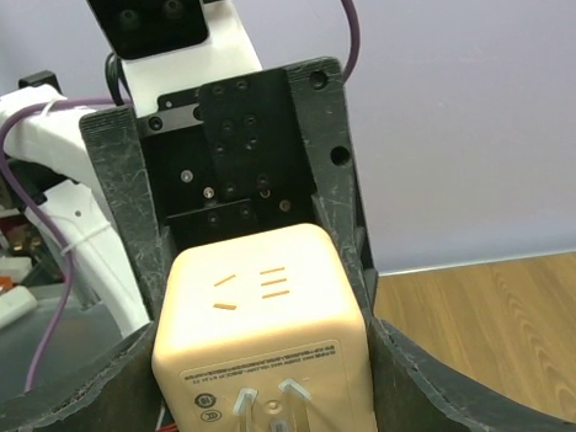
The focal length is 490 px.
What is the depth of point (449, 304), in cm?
71.2
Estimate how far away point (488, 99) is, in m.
0.680
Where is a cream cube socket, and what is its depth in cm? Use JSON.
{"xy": [262, 367], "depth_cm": 12.5}
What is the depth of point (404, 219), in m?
0.798
